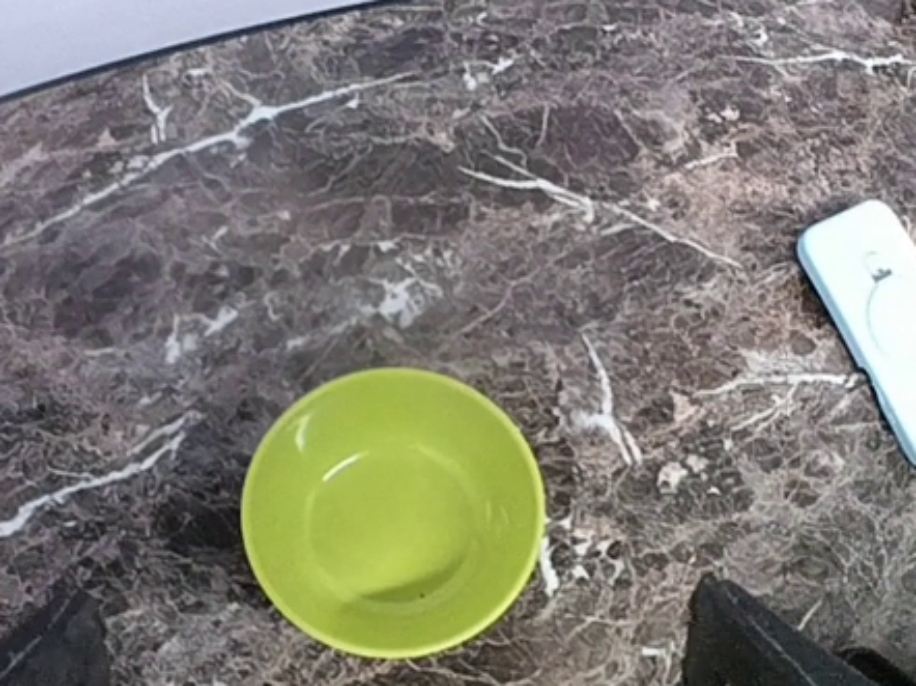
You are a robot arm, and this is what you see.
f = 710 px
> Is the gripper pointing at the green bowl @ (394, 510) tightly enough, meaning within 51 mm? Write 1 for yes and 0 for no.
0
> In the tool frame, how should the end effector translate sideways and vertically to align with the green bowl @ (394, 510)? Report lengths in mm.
Move the gripper 2 mm right and 126 mm down.
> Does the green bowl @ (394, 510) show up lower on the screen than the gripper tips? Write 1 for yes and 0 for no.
0.
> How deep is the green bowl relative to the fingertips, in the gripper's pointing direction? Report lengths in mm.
The green bowl is 158 mm ahead.
